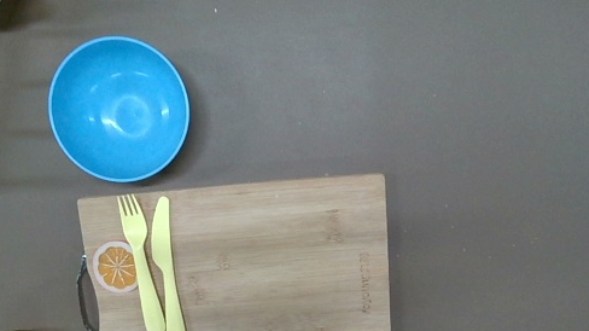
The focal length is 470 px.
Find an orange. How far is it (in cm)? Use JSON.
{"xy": [112, 261], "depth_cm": 50.8}
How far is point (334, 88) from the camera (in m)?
0.49
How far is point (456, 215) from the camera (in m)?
0.51
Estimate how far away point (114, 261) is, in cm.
50.8
